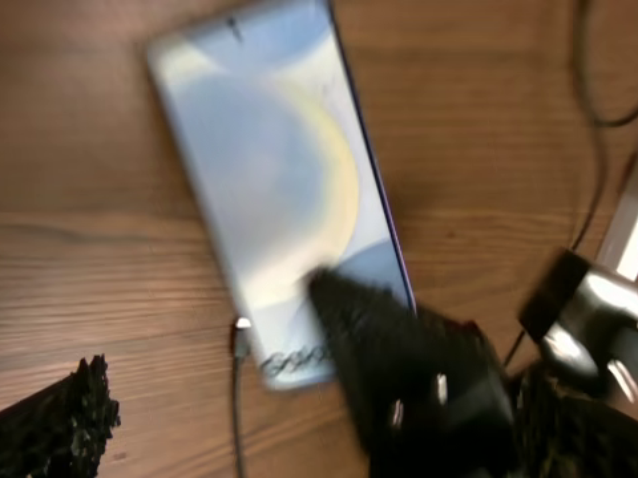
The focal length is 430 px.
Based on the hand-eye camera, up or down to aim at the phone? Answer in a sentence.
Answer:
For the jaws to point directly at the phone, the camera frame direction is up.
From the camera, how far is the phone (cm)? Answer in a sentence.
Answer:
Along the camera's viewing axis, the phone is 16.9 cm out.
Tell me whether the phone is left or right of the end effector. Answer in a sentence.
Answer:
Relative to the gripper, the phone is on the left.
